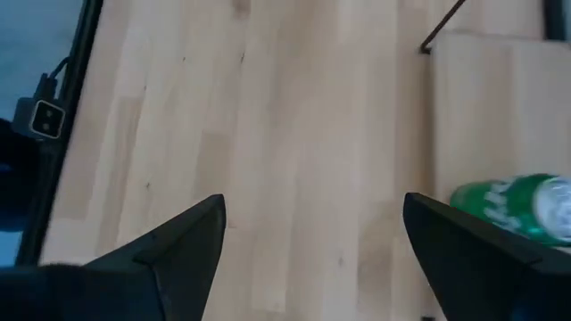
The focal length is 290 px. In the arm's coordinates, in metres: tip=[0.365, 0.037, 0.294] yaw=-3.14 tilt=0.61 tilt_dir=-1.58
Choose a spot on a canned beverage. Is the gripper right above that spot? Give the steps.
Canned beverage: pixel (522, 203)
Spot straight below the gripper: (289, 227)
Error right in the image ≈ 0.202 m
Error up in the image ≈ 0.018 m
Image right, in the arm's axes = (cos(yaw), sin(yaw)) = (cos(-3.14), sin(-3.14)) = (-1.000, -0.002)
Image up, in the arm's axes = (-sin(yaw), cos(yaw)) = (0.002, -1.000)
Move = error right × image right + error up × image up = 0.202 × (-1.000, -0.002) + 0.018 × (0.002, -1.000) = (-0.202, -0.018) m
Target = tip + move = (0.365, 0.037) + (-0.202, -0.018) = (0.163, 0.019) m
Length of the move = √((-0.202)² + (-0.018)²) = 0.203 m
Lined up (within 0.02 m)? 0.203 ≥ 0.02, so no
